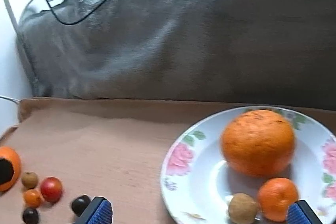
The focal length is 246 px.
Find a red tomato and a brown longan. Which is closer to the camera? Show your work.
Red tomato: pixel (52, 189), depth ~ 26.0 cm
Brown longan: pixel (242, 208), depth ~ 19.3 cm
Comparison: 19.3 < 26.0
Closer to the camera: brown longan
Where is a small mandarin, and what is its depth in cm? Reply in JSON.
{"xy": [32, 198], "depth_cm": 26.1}
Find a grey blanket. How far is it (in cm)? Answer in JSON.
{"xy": [235, 31], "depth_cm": 24.6}
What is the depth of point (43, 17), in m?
0.354
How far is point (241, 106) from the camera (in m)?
0.308
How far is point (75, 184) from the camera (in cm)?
28.5
